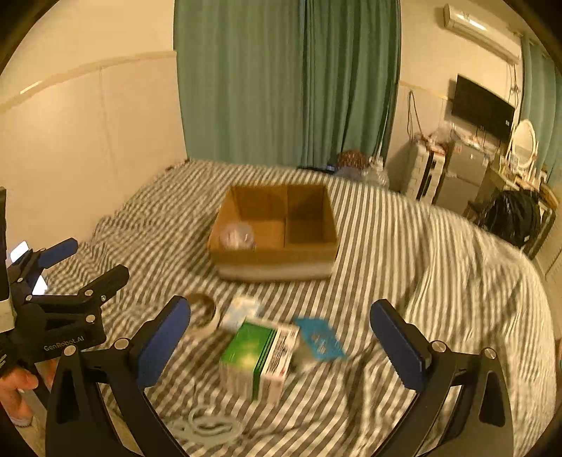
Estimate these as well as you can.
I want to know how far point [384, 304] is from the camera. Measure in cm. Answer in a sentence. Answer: Its depth is about 9.6 centimetres.
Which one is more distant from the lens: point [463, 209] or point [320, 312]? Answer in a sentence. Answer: I think point [463, 209].
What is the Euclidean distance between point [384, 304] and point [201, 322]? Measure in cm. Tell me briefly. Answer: Best guess: 33.3 centimetres.
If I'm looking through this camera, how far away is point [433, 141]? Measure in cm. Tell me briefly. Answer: Approximately 143.2 centimetres.
